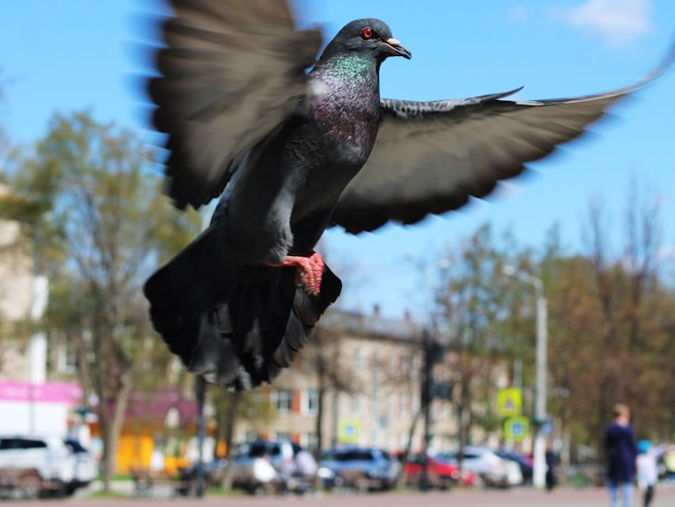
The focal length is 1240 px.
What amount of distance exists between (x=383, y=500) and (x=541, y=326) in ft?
57.4

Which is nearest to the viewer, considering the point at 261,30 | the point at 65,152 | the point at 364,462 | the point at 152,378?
the point at 261,30

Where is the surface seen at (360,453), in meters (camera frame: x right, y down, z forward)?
(0.90, 7.65, 47.82)

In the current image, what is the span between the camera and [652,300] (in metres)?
58.3

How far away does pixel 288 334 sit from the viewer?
9.72 ft

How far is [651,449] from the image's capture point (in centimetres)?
2792

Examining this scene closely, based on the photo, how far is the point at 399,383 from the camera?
52984 millimetres

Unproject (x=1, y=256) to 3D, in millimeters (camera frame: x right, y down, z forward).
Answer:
(-10052, 96, 37142)

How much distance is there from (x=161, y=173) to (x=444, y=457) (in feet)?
185

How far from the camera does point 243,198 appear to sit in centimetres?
276

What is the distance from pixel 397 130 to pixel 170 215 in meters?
36.6

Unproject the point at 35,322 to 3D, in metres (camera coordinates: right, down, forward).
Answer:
(-9.89, 2.26, 40.68)

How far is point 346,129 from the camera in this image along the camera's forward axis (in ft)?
8.74

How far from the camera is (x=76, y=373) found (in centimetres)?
6610

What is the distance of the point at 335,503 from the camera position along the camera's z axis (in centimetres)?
3298

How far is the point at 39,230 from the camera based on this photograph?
38166mm

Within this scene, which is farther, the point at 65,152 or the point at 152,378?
the point at 152,378

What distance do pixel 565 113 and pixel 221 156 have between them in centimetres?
93

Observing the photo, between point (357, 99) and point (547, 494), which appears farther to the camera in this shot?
point (547, 494)

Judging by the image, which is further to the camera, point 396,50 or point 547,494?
point 547,494

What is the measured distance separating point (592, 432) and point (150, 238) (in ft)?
90.5

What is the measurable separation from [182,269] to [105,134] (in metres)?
34.9

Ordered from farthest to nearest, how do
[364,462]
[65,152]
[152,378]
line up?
[152,378], [364,462], [65,152]
